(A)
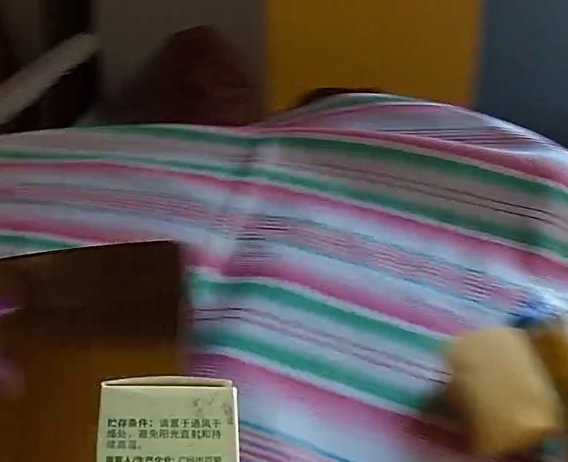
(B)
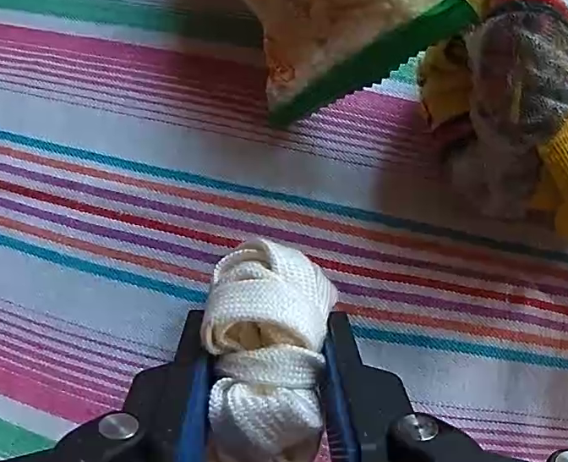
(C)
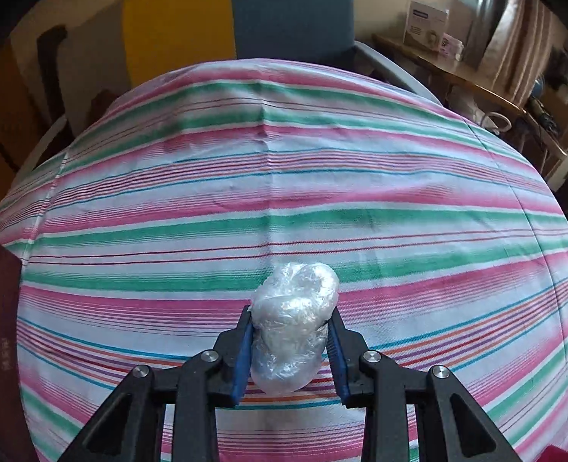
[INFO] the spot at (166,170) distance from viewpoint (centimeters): 19.9
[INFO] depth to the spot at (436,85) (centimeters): 50.2
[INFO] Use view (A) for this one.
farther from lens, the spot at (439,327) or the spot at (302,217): spot at (302,217)
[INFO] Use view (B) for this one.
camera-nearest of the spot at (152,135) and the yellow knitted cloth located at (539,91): yellow knitted cloth located at (539,91)
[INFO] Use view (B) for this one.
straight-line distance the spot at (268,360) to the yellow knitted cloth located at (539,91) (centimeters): 8.3
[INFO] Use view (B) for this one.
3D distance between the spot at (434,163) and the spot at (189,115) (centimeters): 7.1
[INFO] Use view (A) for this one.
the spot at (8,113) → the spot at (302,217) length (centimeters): 58.5
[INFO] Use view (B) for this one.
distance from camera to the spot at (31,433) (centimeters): 11.4
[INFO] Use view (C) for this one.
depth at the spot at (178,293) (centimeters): 13.6
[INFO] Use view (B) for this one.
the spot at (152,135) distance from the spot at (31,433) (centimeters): 8.7
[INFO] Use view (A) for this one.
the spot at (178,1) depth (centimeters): 87.1
